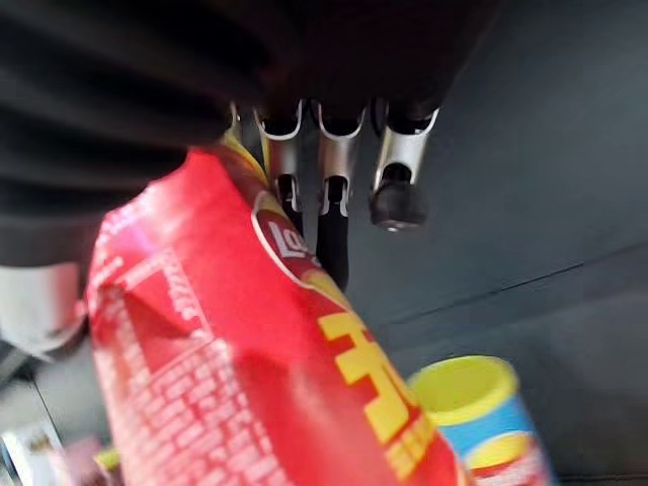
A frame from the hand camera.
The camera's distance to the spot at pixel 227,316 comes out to seventy-one millimetres.
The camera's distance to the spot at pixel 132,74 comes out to forty-four millimetres.
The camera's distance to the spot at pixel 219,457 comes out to sixty millimetres.
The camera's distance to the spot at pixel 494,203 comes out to three hundred eight millimetres.
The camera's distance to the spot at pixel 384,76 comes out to sixty-six millimetres.
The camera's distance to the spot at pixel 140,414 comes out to sixty-eight millimetres.
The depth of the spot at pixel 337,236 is one hundred thirty-five millimetres.
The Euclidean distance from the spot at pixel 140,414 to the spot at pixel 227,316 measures twenty-seven millimetres.
